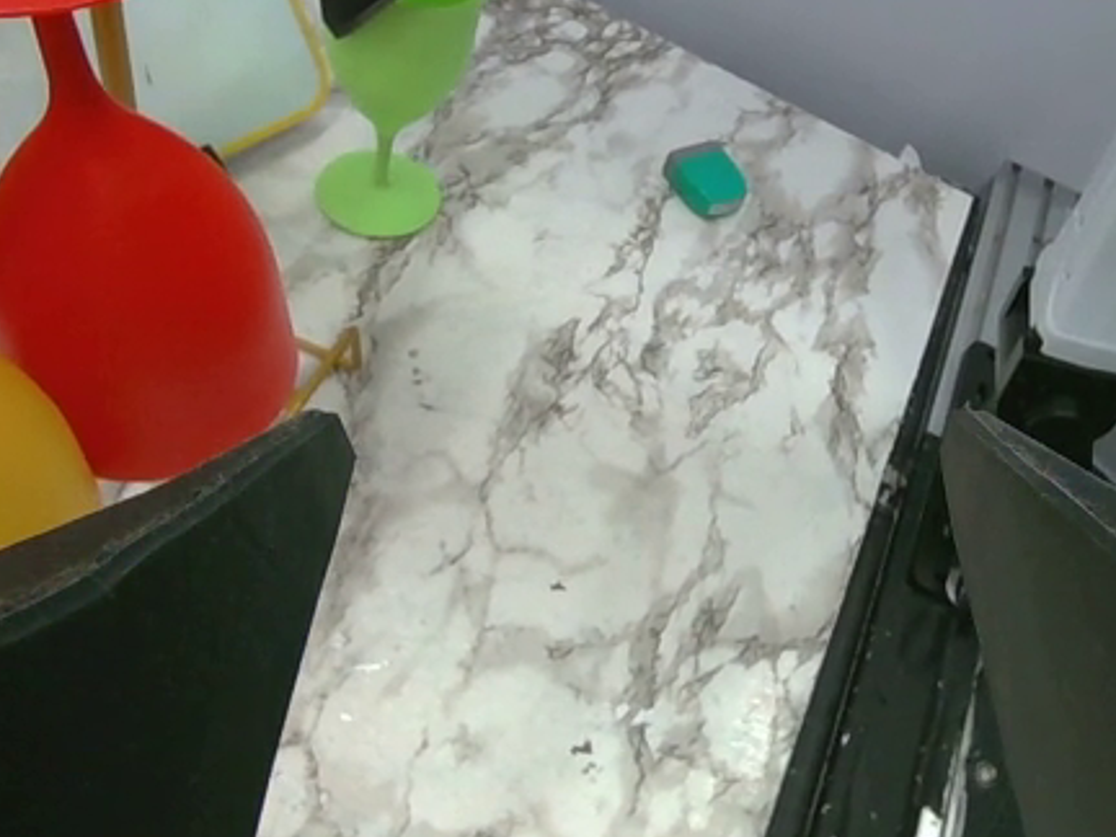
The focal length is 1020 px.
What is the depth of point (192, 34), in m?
0.566
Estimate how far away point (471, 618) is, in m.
0.488
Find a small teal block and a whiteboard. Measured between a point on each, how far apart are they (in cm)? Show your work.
Small teal block: at (701, 174), depth ≈ 70.3 cm
Whiteboard: at (226, 45), depth ≈ 58.1 cm
Gap across the image ≈ 28.2 cm
Depth gap = 70.3 − 58.1 = 12.2 cm
Total distance = √(gap across the image² + depth gap²) = √(28.2² + 12.2²) = 30.7 cm
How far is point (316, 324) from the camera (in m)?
0.564
